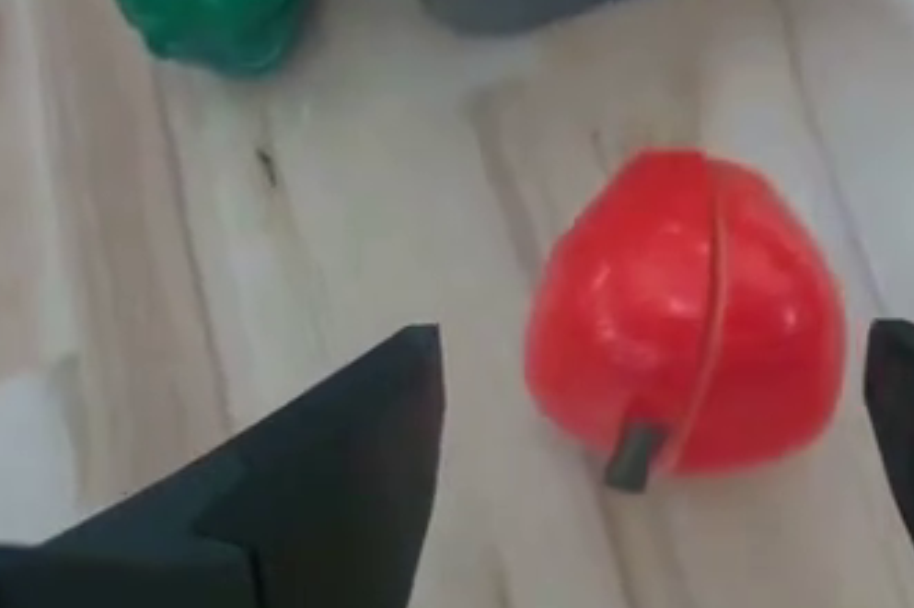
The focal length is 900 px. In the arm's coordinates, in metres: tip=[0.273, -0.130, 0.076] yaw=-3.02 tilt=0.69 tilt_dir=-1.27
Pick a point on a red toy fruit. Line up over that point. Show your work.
Red toy fruit: at (688, 310)
Going straight down, the gripper lands at: (672, 392)
Error right in the picture ~ 0.004 m
Error up in the picture ~ 0.013 m
Picture right, in the arm's axes = (cos(yaw), sin(yaw)) = (cos(-3.02), sin(-3.02)) = (-0.993, -0.121)
Picture up, in the arm's axes = (-sin(yaw), cos(yaw)) = (0.121, -0.993)
Move = error right * picture right + error up * picture up = 0.004 * (-0.993, -0.121) + 0.013 * (0.121, -0.993) = (-0.002, -0.013) m
Goal = tip + move = (0.273, -0.130) + (-0.002, -0.013) = (0.271, -0.143) m
Distance to move = sqrt((-0.002)**2 + (-0.013)**2) = 0.013 m
Lined up to begin with (within 0.02 m)? 0.013 < 0.02, so yes
